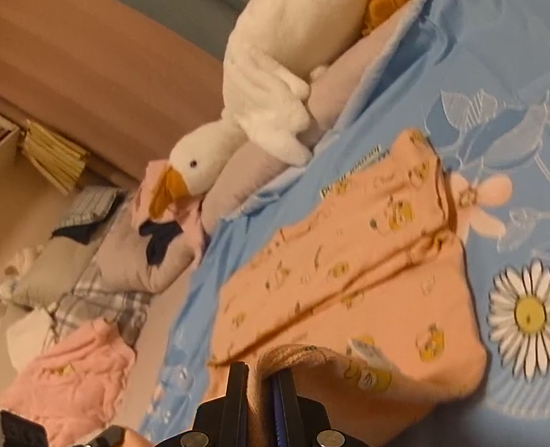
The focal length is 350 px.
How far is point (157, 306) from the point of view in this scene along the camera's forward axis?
0.96 metres

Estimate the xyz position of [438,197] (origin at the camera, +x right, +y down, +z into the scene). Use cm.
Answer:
(12.6, -2.4, 25.6)

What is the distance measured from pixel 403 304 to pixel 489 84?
24.8 centimetres

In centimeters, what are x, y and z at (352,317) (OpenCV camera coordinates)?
(6.5, 7.7, 28.4)

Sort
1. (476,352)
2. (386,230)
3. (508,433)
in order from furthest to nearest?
(386,230) → (476,352) → (508,433)

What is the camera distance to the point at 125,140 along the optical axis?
1.58 meters

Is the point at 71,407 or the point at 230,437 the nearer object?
the point at 230,437

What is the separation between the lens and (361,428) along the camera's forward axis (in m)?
0.14

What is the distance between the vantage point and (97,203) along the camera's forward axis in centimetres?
147.1

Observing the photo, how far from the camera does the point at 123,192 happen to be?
1.59 m

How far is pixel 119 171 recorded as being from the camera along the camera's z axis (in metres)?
1.72

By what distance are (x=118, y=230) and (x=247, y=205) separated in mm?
637

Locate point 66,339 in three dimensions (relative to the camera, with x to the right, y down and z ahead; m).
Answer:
(-0.620, 0.325, 0.879)

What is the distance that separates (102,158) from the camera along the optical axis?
1.67 meters

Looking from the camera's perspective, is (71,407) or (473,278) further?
(71,407)

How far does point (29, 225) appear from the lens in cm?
148.5

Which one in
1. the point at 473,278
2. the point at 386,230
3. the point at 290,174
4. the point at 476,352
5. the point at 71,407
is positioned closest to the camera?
the point at 476,352

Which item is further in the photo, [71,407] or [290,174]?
[71,407]

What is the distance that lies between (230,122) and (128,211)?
63.1 centimetres

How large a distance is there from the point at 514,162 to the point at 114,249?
1083 millimetres

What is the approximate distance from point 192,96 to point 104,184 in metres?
0.73

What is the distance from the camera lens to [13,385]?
0.76m

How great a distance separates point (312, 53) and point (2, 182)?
69.89 inches
